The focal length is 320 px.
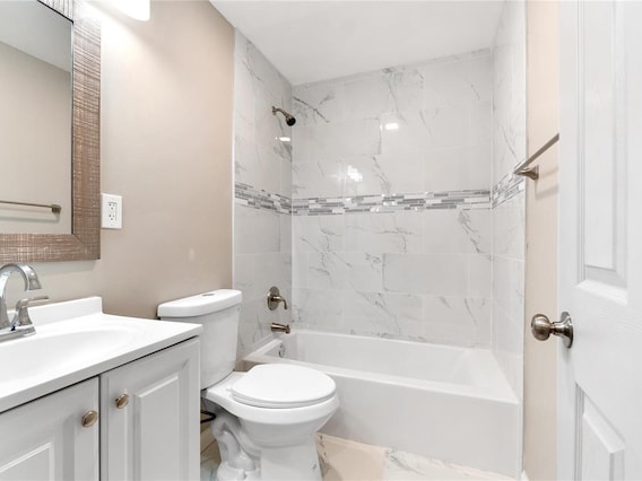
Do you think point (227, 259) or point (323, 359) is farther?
point (323, 359)

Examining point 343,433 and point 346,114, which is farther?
point 346,114

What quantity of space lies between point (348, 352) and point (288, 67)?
2.15 metres

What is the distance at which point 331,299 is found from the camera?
250 cm

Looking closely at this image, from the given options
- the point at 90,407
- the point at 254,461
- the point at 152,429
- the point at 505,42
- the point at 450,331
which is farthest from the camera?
the point at 450,331

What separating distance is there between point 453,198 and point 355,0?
1.31m

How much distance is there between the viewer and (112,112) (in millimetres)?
1204

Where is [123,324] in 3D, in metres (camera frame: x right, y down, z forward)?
(-0.63, 0.27, 1.03)

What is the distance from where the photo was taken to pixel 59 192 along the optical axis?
41.4 inches

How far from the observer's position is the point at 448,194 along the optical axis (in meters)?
2.21

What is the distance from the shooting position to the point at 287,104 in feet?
8.35

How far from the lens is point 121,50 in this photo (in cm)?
124

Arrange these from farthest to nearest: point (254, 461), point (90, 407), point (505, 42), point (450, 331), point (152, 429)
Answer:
1. point (450, 331)
2. point (505, 42)
3. point (254, 461)
4. point (152, 429)
5. point (90, 407)

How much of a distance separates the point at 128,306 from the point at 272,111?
163cm

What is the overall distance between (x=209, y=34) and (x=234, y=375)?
1760mm

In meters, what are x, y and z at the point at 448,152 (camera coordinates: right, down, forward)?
(0.86, -0.60, 2.21)

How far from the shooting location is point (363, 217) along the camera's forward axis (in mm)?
2414

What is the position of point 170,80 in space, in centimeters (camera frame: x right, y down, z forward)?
(-68, -72, 146)

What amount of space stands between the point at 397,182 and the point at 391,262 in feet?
1.90

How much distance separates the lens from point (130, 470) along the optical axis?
0.77 m

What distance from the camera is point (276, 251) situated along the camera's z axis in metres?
2.37

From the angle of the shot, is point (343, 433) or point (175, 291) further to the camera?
point (343, 433)

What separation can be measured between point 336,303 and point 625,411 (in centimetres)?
208
